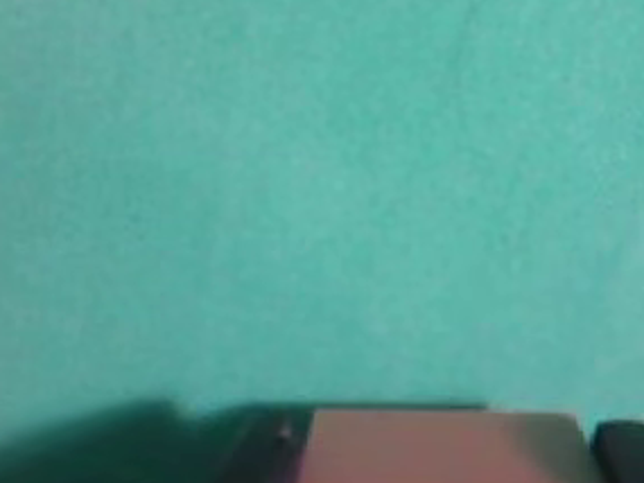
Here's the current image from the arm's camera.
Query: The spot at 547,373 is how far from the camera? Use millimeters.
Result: 141 mm
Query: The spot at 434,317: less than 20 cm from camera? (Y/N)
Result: Y
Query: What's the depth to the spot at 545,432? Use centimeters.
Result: 12.2 cm
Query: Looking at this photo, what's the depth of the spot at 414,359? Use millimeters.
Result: 142 mm
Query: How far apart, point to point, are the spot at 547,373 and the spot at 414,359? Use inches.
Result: 0.7 in
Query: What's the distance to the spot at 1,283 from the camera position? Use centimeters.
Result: 14.4 cm
